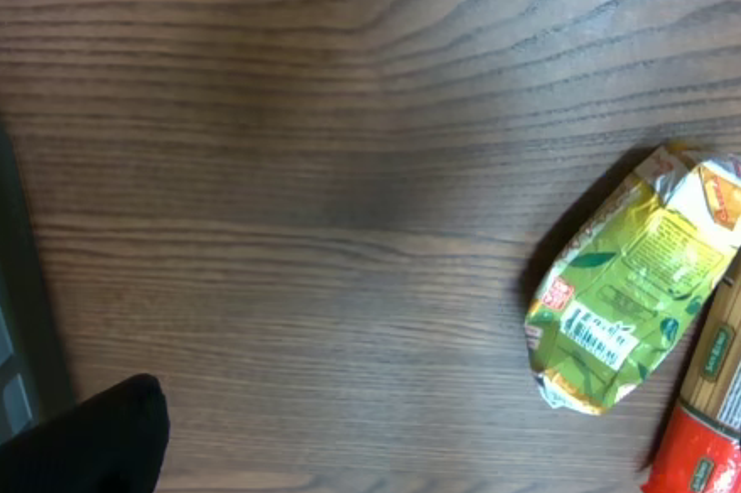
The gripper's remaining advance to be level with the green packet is 5.4 in.
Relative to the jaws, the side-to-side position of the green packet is 3.4 in to the right.
